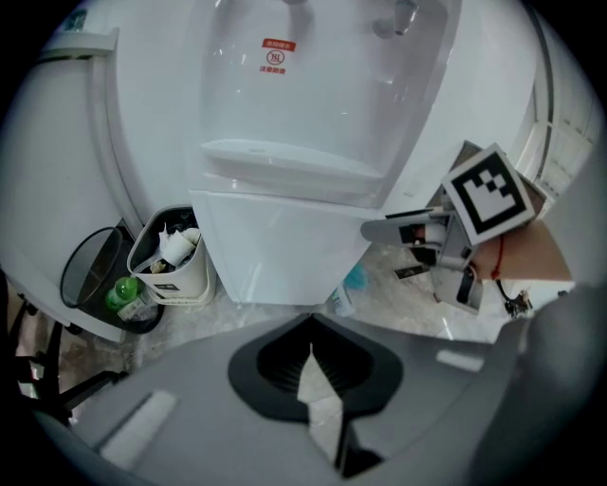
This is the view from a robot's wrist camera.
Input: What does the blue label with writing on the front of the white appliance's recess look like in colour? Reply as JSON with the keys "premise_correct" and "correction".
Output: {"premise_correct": false, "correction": "The label on the white appliance is red, not blue."}
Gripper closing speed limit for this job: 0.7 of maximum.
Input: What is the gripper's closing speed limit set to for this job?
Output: 0.7 of maximum
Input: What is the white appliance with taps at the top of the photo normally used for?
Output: Dispensing drinking water
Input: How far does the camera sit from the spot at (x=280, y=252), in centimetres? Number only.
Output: 25
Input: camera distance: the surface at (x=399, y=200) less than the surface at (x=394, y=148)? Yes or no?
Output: no
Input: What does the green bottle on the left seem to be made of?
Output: Plastic
